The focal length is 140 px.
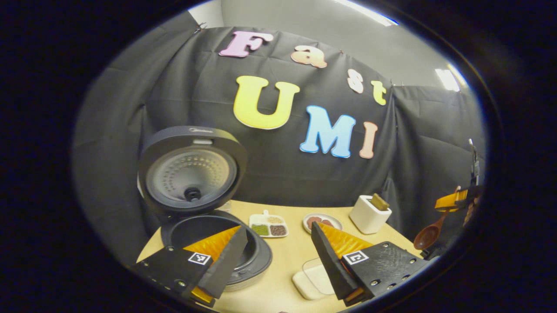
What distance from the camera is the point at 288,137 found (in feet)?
2.49

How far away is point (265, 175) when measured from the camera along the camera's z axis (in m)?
0.78

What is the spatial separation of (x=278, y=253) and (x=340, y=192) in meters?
0.68

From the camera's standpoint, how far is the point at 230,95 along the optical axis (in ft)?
2.10

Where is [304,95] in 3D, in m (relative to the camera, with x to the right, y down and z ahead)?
(0.149, -0.432, 0.722)

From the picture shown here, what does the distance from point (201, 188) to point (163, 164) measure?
0.449 ft

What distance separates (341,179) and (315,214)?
351 millimetres

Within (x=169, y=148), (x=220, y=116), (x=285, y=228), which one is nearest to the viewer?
(x=169, y=148)

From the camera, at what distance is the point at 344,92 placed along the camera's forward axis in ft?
2.47

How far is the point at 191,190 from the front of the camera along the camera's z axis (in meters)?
0.27

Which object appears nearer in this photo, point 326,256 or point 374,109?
point 326,256

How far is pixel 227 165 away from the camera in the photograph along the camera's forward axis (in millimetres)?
292

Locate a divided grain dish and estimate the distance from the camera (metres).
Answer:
(270, 225), 0.574 metres

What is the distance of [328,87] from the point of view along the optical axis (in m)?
0.73

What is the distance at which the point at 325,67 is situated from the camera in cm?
69.3

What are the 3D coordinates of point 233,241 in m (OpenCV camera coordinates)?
(-0.040, 0.080, 0.098)

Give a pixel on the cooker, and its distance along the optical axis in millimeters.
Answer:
(204, 204), 319 millimeters

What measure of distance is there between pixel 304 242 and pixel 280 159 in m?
0.50

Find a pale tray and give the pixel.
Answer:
[311,278]

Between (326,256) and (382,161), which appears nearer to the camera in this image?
(326,256)
